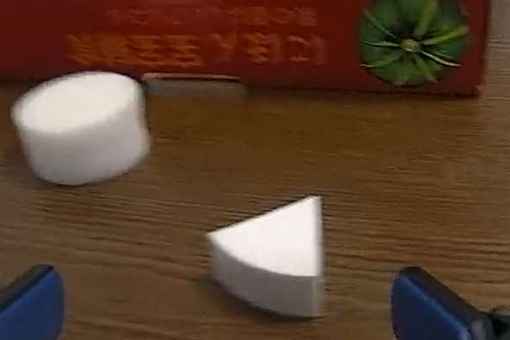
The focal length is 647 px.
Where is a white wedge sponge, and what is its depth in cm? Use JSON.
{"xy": [276, 266], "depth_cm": 20.6}
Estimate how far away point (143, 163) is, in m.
0.304
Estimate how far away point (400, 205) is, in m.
0.256
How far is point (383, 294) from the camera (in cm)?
21.4
